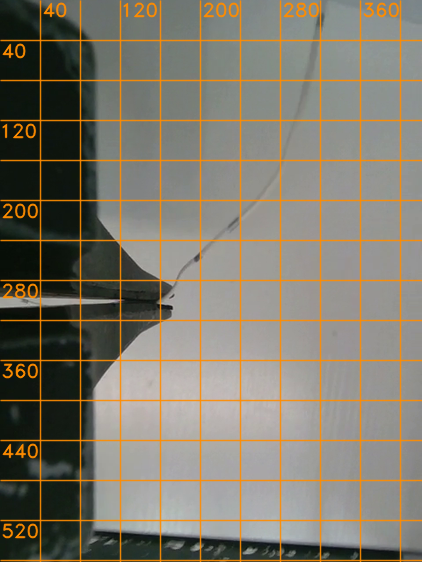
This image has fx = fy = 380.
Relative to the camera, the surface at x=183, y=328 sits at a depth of 8 inches.
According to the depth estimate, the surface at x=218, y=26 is 8 inches from the camera.
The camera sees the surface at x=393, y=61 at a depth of 8 inches.
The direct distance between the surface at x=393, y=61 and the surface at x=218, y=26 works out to 4 inches.
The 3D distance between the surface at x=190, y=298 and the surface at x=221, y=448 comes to 4 inches.
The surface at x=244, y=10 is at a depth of 8 inches.
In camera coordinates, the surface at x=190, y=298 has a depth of 8 inches.
